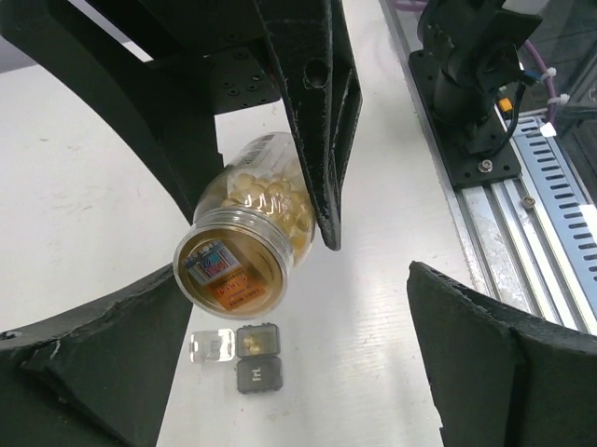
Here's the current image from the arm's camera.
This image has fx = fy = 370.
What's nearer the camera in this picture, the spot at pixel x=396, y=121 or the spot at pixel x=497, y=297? the spot at pixel x=497, y=297
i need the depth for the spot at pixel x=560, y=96 15.7 inches
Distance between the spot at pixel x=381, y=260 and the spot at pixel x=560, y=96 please 10.8 inches
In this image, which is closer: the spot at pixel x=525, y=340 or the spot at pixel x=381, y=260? the spot at pixel x=525, y=340
